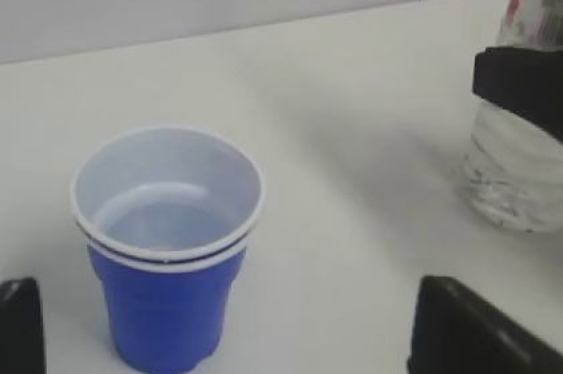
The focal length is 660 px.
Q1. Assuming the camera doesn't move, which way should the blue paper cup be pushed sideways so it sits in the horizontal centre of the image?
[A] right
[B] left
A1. A

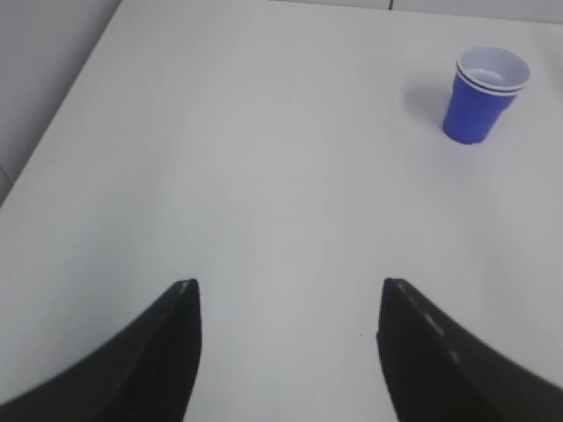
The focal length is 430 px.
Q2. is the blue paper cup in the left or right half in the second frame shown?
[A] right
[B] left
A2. A

